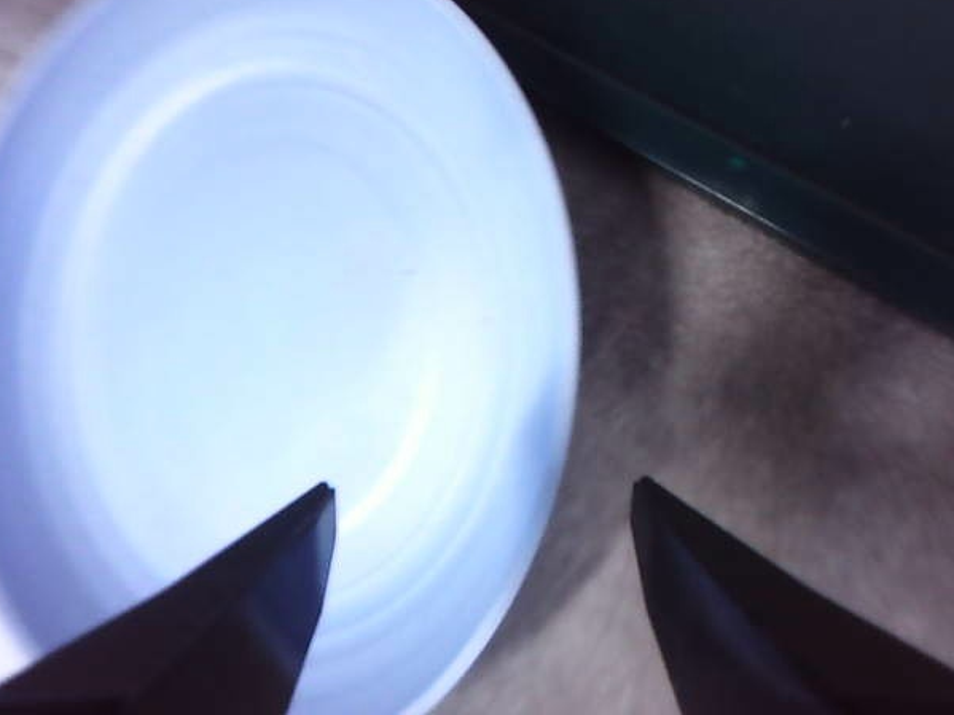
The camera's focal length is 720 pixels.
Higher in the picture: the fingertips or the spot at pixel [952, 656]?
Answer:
the fingertips
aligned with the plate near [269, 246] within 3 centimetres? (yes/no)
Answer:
no
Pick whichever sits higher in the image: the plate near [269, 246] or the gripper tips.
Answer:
the plate near [269, 246]
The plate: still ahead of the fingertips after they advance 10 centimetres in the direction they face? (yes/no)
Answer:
no
